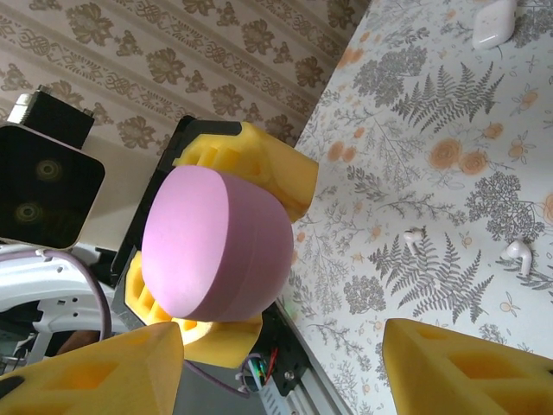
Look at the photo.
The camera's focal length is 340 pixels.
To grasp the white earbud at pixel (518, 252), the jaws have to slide right.
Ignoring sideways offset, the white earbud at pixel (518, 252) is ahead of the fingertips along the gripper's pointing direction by 18.4 cm.
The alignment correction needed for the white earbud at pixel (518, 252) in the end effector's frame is 21.6 cm right and 9.3 cm down.
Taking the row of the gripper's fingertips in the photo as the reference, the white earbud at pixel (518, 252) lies above it.
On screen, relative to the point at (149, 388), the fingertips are higher.
